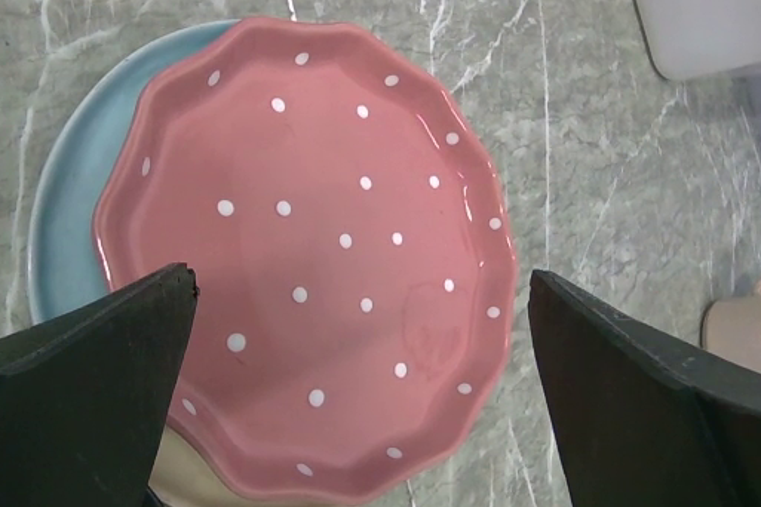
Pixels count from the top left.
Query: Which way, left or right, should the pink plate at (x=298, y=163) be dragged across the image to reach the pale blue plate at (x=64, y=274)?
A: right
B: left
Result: B
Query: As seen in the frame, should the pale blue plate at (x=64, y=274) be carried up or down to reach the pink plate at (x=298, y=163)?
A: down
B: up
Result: B
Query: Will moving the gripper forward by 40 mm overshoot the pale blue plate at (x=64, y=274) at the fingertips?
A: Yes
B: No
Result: A
